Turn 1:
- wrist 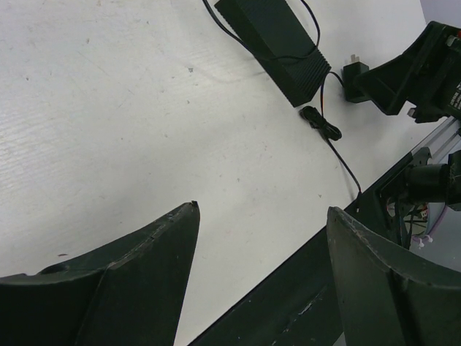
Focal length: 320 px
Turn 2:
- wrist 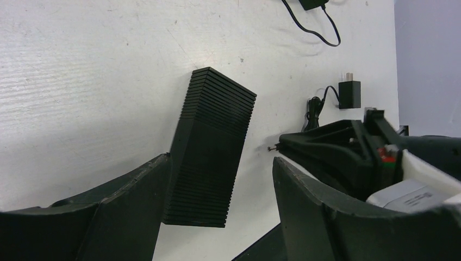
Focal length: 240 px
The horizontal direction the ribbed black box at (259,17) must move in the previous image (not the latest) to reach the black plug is right.
